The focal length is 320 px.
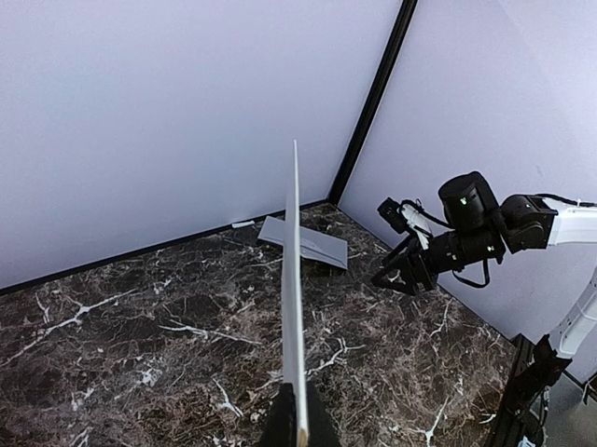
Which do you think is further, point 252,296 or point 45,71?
point 252,296

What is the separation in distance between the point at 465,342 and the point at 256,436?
0.517 meters

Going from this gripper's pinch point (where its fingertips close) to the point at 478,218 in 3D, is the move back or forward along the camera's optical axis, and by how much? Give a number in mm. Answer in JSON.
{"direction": "forward", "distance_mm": 289}

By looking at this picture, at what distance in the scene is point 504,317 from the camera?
740 millimetres

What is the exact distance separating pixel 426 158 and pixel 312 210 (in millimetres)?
360

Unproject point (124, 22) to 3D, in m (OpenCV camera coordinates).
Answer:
(-0.238, -0.289, 0.352)

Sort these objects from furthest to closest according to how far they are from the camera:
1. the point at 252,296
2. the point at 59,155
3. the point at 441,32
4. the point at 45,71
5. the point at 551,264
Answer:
the point at 441,32 → the point at 551,264 → the point at 252,296 → the point at 59,155 → the point at 45,71

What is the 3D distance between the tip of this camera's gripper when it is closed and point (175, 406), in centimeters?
37.0

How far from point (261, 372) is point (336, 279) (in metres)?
0.300

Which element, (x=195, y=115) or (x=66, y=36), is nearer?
(x=66, y=36)

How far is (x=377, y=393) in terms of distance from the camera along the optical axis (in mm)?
471

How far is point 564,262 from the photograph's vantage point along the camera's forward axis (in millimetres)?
596

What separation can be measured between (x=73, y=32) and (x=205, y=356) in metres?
0.509

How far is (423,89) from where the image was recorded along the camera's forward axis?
30.67 inches

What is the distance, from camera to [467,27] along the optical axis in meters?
0.635

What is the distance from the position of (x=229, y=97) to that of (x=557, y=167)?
0.757 m

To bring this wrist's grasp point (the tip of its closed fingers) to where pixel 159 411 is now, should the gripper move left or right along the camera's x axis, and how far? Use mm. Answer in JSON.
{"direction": "left", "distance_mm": 177}

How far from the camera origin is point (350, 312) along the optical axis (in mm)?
620

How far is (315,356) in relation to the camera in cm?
50.8

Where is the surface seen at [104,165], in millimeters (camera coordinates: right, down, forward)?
(-308, -99, 464)

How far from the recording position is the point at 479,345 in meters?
0.627

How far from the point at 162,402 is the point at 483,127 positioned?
0.884 meters

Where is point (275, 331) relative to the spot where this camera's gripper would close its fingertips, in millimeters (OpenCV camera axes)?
(-29, 130, 439)

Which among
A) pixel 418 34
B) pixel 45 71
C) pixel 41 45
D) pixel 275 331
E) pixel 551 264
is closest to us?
pixel 41 45

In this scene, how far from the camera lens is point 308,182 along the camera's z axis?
0.920m

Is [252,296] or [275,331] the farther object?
[252,296]

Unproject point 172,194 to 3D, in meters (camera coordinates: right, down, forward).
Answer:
(-0.235, -0.061, 0.604)
